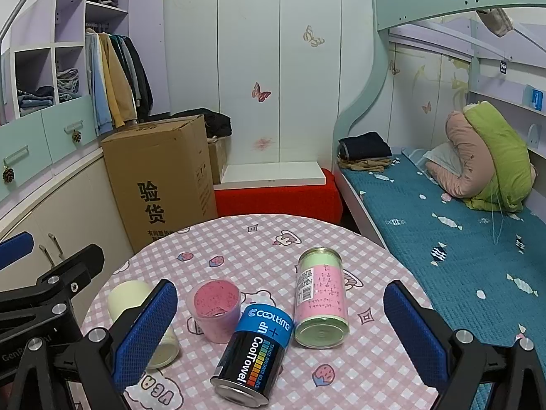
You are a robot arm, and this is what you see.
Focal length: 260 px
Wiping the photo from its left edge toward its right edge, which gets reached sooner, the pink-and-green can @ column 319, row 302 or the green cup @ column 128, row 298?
the green cup
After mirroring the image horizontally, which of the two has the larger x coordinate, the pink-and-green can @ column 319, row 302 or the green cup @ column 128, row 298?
the green cup
